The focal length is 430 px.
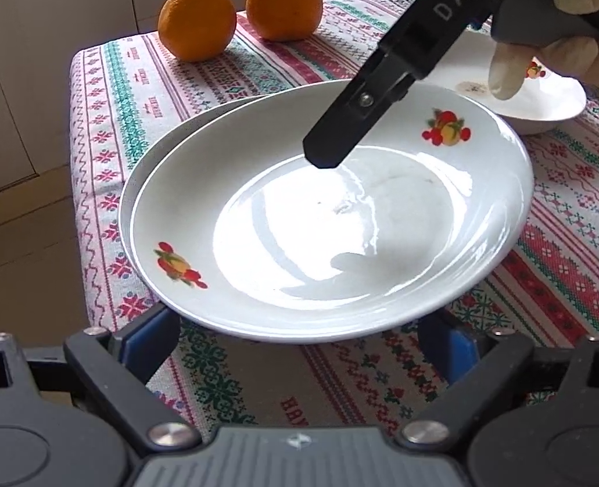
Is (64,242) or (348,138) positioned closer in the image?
(348,138)

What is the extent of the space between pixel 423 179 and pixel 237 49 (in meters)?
0.30

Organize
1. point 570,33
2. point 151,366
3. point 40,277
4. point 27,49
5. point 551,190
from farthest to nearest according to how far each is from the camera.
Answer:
point 40,277, point 27,49, point 551,190, point 570,33, point 151,366

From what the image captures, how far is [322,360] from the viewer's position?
0.587 ft

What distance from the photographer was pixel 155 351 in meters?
0.12

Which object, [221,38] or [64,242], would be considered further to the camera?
[64,242]

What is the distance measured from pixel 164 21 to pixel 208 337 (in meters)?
0.31

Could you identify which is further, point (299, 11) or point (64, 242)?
point (64, 242)

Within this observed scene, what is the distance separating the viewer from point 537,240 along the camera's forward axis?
0.733 feet

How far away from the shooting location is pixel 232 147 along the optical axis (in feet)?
0.68

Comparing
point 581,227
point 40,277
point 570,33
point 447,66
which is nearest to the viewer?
point 570,33

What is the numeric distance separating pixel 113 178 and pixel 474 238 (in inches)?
8.71

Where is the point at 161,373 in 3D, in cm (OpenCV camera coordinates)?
(-5.8, 5.6, 17.1)

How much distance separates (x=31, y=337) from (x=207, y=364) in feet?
2.81

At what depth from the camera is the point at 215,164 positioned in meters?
0.20

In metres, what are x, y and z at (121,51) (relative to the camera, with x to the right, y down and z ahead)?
(-0.197, -0.208, 0.414)

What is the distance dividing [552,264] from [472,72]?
0.24 metres

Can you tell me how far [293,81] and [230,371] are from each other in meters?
0.26

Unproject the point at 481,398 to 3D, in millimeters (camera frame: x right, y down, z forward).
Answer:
(33, 29, 71)

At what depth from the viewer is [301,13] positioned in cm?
38.8

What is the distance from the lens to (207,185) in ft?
0.63

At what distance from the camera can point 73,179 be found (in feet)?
0.90

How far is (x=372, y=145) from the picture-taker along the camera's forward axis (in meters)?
0.21
